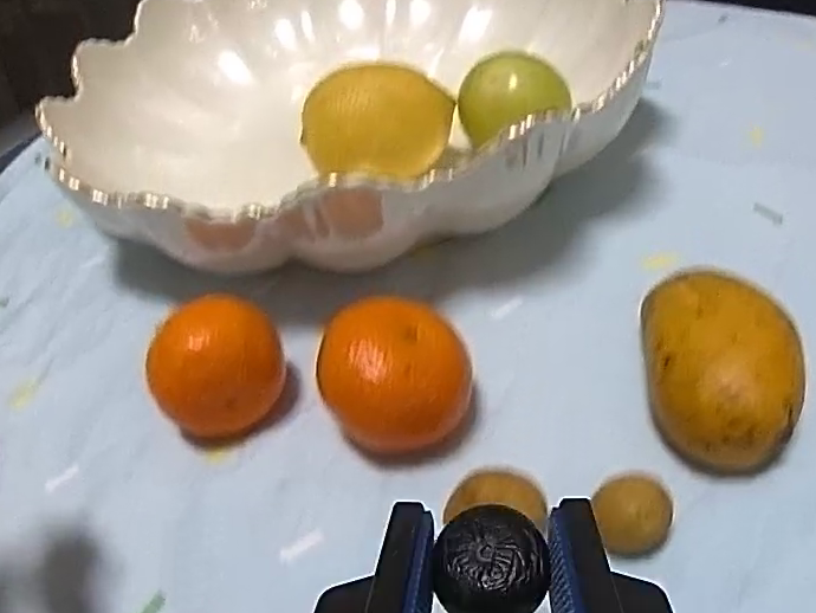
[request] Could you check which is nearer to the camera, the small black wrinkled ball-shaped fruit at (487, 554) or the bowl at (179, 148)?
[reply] the small black wrinkled ball-shaped fruit
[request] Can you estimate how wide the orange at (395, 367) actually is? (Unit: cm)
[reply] about 4.4cm
